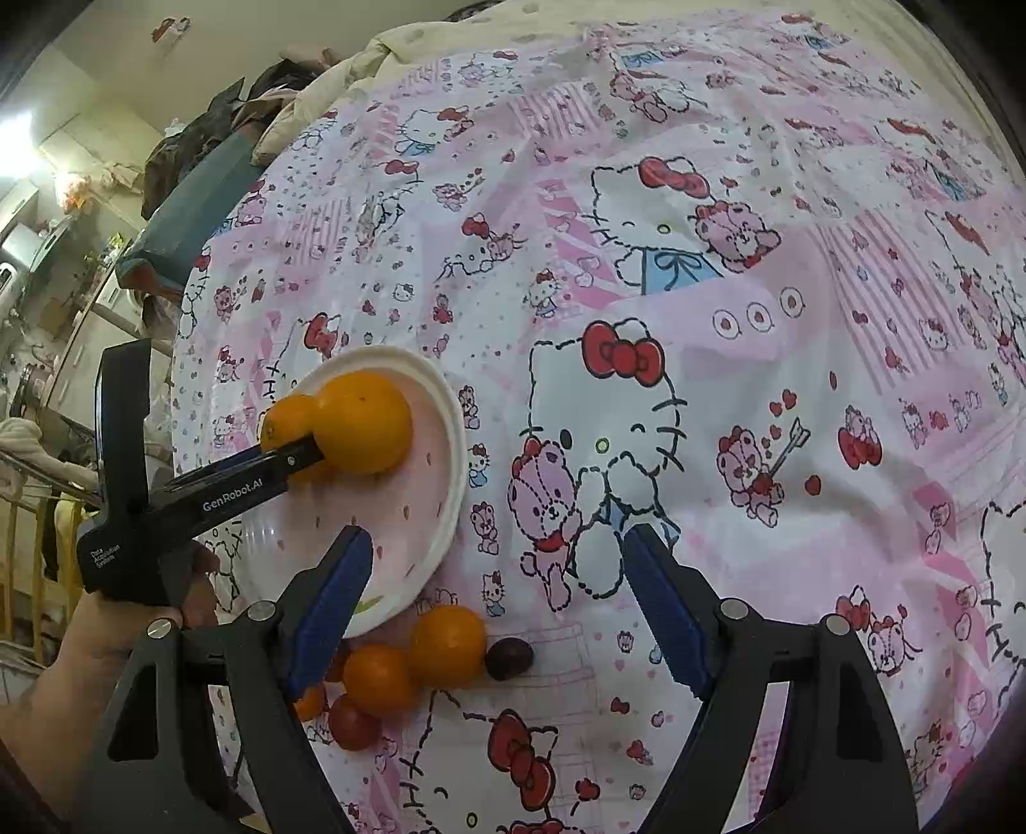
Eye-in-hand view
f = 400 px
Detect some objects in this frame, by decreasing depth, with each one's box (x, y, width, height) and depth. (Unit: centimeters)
1. white plate: [235, 346, 232, 291], 23.2 cm
2. orange fruit: [312, 371, 101, 104], 21.8 cm
3. orange fruit: [293, 683, 33, 39], 18.9 cm
4. orange fruit: [342, 644, 75, 74], 16.7 cm
5. dark purple grape: [484, 637, 50, 44], 16.2 cm
6. orange fruit: [408, 605, 78, 83], 16.1 cm

